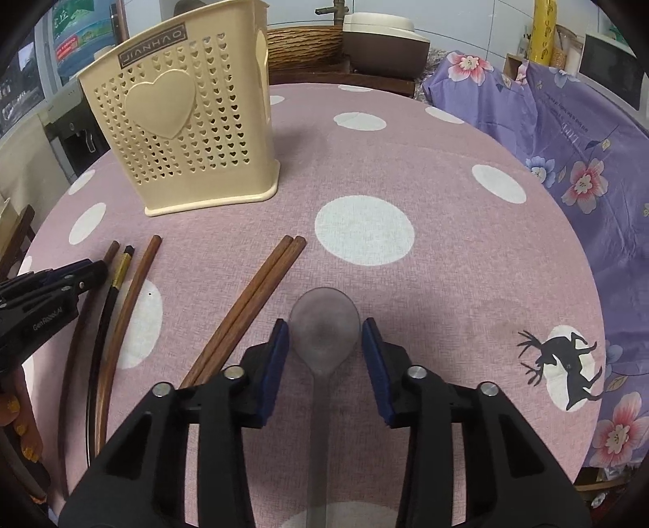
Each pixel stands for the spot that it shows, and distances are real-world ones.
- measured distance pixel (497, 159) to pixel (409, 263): 24.2 centimeters.
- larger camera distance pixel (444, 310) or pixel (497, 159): Pixel (497, 159).
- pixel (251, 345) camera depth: 12.5 centimeters.
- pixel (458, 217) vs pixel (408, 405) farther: Pixel (458, 217).
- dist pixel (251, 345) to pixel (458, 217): 18.0 centimeters.
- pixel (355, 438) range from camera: 9.6 centimeters.
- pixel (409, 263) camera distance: 15.6 centimeters.
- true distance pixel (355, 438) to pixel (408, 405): 5.1 centimeters.
